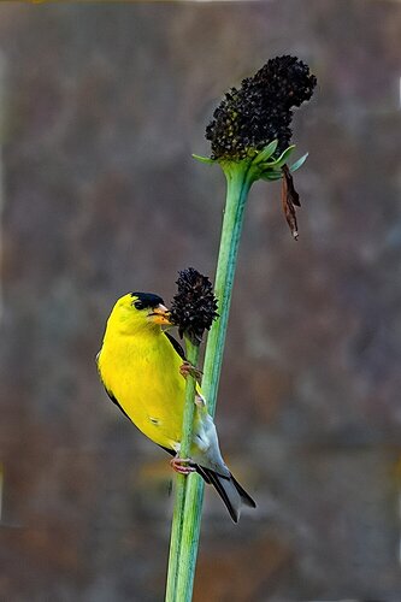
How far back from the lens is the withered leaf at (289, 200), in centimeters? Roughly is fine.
About 58 cm

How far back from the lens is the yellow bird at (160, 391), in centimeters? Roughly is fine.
About 70 cm

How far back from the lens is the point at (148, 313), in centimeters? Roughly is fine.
About 68 cm

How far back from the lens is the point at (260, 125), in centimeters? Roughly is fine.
About 57 cm

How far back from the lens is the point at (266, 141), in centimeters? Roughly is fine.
About 58 cm

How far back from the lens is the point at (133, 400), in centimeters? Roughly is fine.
About 71 cm

